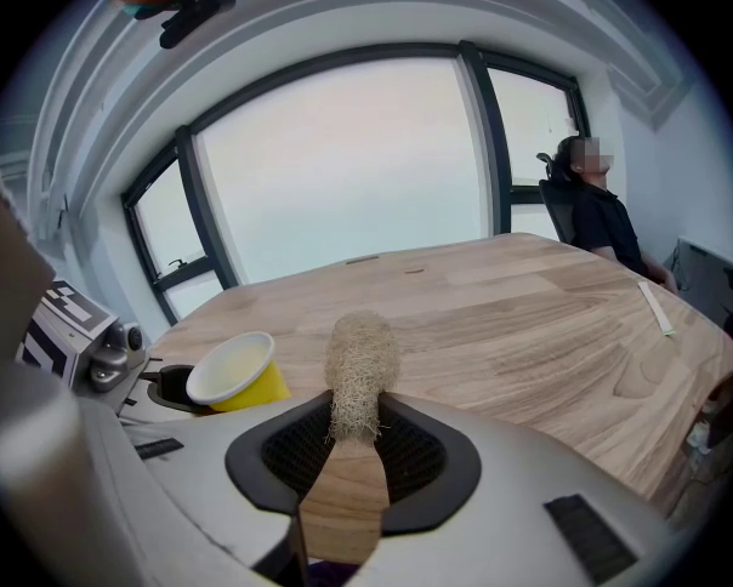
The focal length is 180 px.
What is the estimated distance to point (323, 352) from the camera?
0.777 feet

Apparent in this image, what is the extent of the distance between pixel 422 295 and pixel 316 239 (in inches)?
31.17

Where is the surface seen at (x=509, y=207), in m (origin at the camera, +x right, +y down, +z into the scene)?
(0.737, -0.444, 0.765)

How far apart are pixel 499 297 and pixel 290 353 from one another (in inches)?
13.23

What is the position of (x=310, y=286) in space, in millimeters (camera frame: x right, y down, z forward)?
(-155, -19, 489)

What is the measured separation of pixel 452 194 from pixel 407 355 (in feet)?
3.150

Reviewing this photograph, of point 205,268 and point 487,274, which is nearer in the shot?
point 487,274

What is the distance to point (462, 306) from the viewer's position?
0.264 meters

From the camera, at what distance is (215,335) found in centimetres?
33.9

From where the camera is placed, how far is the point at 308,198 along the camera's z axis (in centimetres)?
85.9

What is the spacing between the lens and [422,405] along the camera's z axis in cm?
7.9

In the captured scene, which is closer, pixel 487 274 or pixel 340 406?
pixel 340 406

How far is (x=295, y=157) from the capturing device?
76.6cm

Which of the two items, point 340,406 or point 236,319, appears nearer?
point 340,406

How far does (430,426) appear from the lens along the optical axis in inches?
2.39

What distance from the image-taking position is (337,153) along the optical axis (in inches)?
30.22

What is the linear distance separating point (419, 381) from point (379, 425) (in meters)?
0.093
